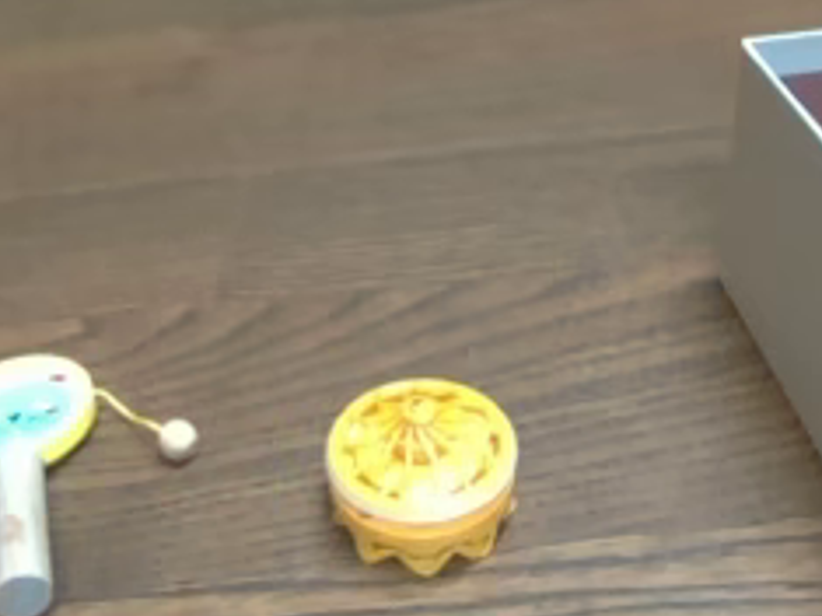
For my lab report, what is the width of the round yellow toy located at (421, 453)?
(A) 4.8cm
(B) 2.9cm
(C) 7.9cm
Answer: (A) 4.8cm
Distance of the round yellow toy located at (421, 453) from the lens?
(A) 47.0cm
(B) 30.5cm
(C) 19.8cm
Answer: (B) 30.5cm
